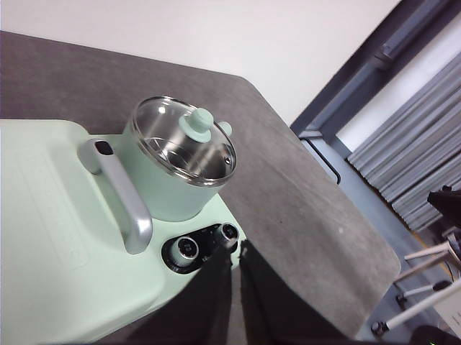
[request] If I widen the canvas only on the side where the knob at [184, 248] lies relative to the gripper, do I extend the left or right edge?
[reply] Left
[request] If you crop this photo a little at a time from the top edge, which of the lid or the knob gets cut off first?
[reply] The lid
